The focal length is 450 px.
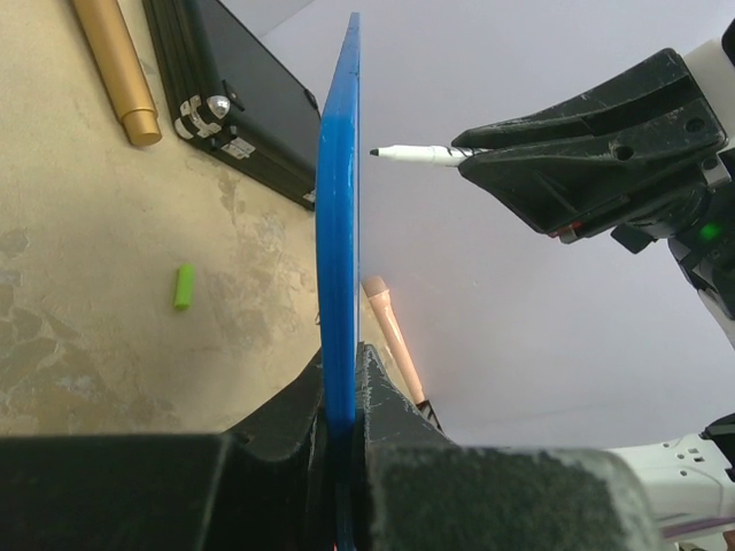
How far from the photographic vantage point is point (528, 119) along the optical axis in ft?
0.79

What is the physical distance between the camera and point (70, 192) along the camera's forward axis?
30.3cm

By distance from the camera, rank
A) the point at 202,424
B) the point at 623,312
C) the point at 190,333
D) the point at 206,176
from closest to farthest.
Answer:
the point at 202,424 < the point at 190,333 < the point at 206,176 < the point at 623,312

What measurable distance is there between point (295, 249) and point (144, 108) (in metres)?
0.26

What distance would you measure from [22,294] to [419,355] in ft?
2.04

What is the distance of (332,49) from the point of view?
2.606 feet

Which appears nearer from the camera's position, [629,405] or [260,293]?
[260,293]

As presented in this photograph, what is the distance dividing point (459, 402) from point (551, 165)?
0.61 meters

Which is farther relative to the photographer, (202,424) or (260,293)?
(260,293)

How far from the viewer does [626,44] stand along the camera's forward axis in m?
0.66

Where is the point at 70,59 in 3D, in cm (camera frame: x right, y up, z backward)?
(-24.5, 17.7, -35.6)

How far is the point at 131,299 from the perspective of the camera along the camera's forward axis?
313 mm

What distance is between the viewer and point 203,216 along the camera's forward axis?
0.43 m

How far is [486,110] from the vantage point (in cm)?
72.4

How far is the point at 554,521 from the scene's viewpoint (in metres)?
0.04

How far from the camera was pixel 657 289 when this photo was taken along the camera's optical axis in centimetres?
67.6

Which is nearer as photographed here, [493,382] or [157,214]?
[157,214]

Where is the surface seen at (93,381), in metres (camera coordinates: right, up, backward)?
(-0.167, -0.061, -0.263)

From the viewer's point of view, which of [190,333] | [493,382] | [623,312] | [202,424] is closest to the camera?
[202,424]

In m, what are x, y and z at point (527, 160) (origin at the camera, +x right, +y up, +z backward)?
(0.079, 0.061, -0.230)

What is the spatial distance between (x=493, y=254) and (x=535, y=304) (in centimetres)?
10.7

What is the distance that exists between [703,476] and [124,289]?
522 millimetres

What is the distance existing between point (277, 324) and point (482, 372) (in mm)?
422
